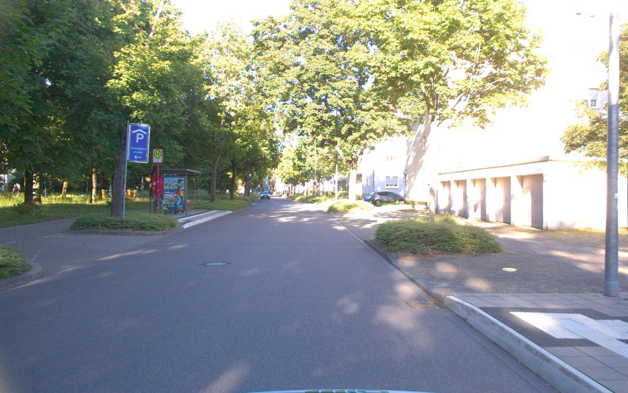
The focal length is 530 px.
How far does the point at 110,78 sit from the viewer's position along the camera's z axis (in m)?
19.1

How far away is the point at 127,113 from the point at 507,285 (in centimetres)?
1591

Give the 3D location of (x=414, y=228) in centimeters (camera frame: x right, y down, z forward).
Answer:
(243, 86, 1347)

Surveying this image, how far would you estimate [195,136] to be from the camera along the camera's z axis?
4868 centimetres

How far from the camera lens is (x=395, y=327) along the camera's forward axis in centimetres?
664

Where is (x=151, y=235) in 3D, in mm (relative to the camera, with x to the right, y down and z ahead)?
(-5958, 1415, 18758)

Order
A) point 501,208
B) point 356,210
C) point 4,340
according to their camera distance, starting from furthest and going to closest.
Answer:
1. point 356,210
2. point 501,208
3. point 4,340

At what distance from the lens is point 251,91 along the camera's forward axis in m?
45.3

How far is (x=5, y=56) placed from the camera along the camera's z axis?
870cm

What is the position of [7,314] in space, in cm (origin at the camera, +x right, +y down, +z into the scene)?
(-439, 163, 744)

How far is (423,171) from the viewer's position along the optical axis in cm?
4482

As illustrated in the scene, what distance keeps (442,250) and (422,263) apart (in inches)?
38.9

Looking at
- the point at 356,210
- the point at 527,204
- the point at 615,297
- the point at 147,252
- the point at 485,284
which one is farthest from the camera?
the point at 356,210

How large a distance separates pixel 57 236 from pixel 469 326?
587 inches

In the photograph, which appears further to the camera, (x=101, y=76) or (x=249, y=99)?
(x=249, y=99)

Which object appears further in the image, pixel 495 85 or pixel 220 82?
pixel 220 82

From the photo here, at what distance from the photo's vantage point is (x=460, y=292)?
8.47 metres

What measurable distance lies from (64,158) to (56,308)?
23.9 m

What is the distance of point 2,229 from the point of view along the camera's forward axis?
1878 cm

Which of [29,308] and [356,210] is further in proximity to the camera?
[356,210]

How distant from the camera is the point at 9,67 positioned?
8575 millimetres

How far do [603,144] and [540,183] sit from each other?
7262 millimetres

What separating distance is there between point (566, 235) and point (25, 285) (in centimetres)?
1487
